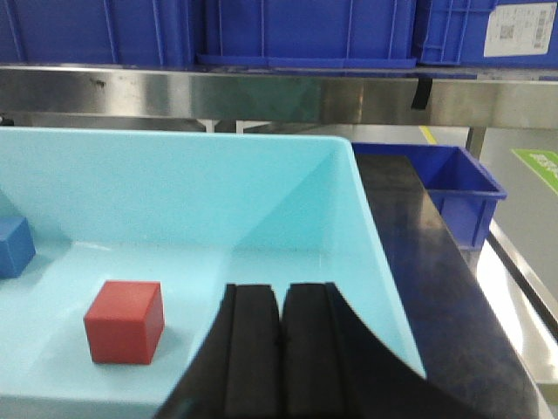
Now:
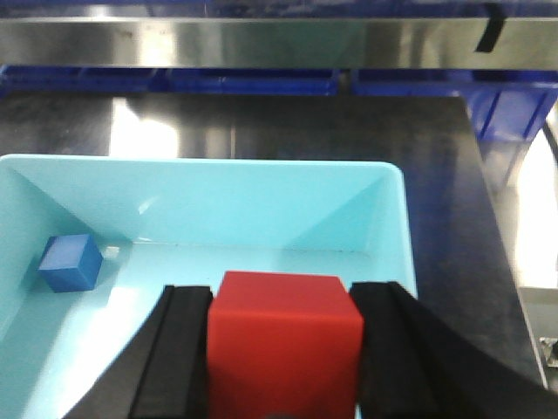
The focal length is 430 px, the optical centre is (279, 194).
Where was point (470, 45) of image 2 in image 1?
[407, 102]
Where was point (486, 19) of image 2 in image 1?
[416, 79]
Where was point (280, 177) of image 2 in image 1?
[234, 153]
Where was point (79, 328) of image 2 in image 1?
out of view
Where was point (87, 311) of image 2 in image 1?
[6, 296]
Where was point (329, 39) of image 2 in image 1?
[284, 93]
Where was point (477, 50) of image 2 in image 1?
[412, 106]
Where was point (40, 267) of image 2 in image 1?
out of view
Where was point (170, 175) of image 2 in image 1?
[124, 150]
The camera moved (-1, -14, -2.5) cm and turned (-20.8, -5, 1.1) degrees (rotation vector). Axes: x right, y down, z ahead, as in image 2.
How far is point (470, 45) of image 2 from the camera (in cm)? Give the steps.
Same point in image 1: (407, 102)
Lens distortion: small
With the camera's turn undone = (407, 102) rotated by (20.8, 5, -1.1) degrees = (471, -95)
Disparity in y = -95 - 45 = -140 px
Pixels from centre = -95 - 194 = -289 px
Depth = (focal length * move down - pixels from centre * move ahead) / disparity = (430 * (-14) - (-289) * (-2.5)) / (-140) = (-6020 - 722.5) / (-140) = -6742.5 / (-140) = 48.2 cm
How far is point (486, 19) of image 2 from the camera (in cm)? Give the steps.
Same point in image 1: (416, 79)
Lens distortion: small
With the camera's turn undone = (416, 79) rotated by (20.8, 5, -1.1) degrees = (486, -129)
Disparity in y = -129 - 19 = -148 px
Pixels from centre = -129 - 194 = -323 px
Depth = (focal length * move down - pixels from centre * move ahead) / disparity = (430 * (-14) - (-323) * (-2.5)) / (-148) = (-6020 - 807.5) / (-148) = -6827.5 / (-148) = 46.1 cm
